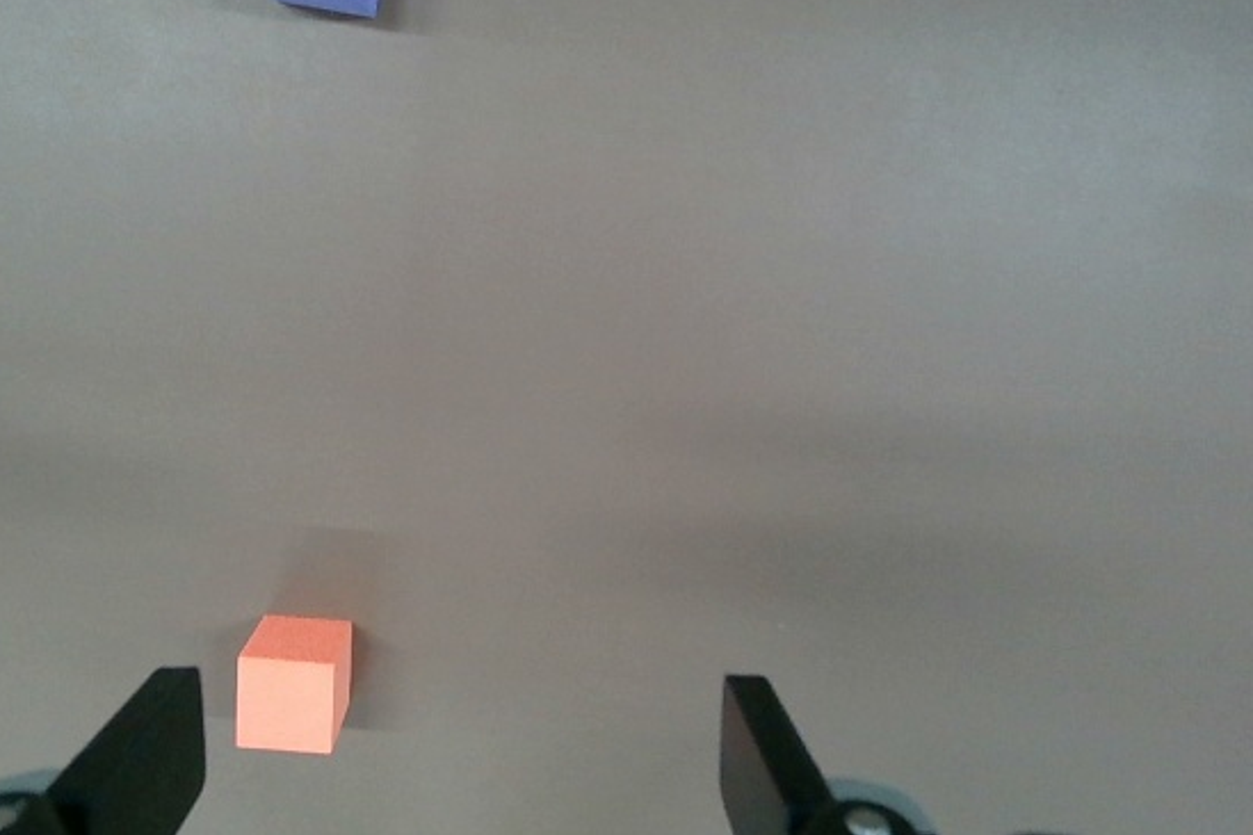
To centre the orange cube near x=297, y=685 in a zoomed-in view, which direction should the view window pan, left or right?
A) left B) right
A
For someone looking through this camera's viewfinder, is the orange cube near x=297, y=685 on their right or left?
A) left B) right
A
